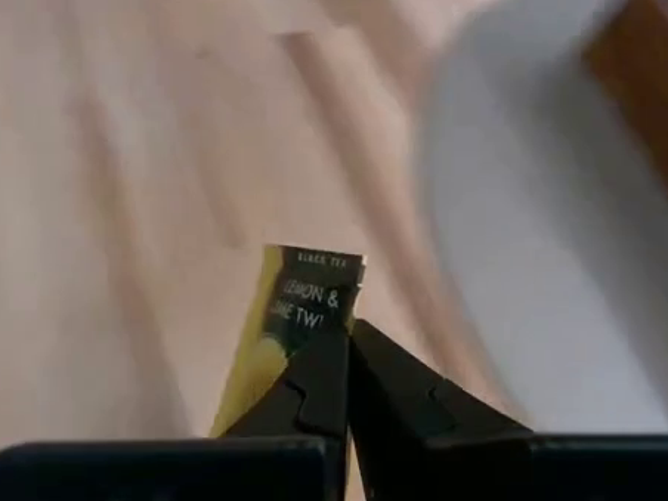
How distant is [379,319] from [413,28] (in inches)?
6.81

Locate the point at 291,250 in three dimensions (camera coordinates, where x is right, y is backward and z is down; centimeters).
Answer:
(-1.2, -13.1, 0.0)

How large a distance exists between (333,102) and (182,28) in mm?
84

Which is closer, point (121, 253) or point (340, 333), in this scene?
point (340, 333)

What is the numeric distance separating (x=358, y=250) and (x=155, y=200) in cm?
8.2

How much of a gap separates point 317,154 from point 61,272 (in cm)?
11.3

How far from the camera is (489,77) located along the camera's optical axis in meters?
0.26

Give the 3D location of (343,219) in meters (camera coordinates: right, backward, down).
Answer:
(0.004, -0.200, -0.013)

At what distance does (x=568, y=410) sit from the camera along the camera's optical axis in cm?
18.0

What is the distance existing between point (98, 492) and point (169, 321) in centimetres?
13.5

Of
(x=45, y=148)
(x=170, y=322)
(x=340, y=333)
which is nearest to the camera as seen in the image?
(x=340, y=333)

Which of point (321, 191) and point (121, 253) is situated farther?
point (321, 191)

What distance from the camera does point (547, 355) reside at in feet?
0.62

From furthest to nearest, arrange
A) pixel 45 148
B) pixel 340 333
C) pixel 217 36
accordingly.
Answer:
pixel 217 36
pixel 45 148
pixel 340 333

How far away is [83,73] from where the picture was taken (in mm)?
207

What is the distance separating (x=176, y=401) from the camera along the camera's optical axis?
0.15 metres

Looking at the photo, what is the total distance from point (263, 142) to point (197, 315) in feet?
0.27

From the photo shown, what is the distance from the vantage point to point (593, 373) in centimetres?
18.9

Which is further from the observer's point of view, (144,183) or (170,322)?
(144,183)

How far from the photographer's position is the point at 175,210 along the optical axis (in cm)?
18.5

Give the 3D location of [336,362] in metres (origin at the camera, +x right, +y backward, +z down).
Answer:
(0.000, -0.082, 0.019)

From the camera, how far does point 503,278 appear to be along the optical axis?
0.20 m

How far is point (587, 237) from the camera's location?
221mm
